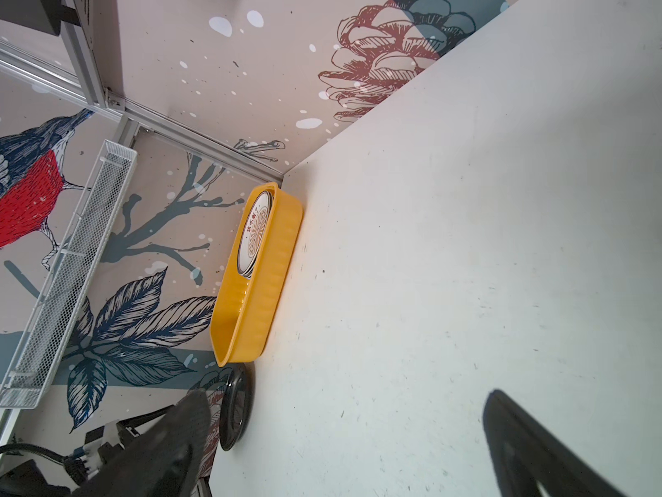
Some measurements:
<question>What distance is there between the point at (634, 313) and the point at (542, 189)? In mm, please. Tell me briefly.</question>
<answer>Around 93 millimeters, point to point.</answer>
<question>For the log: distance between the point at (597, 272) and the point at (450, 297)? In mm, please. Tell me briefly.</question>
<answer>roughly 103 millimeters</answer>
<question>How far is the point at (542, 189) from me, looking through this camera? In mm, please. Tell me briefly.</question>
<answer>Maybe 199 millimeters.</answer>
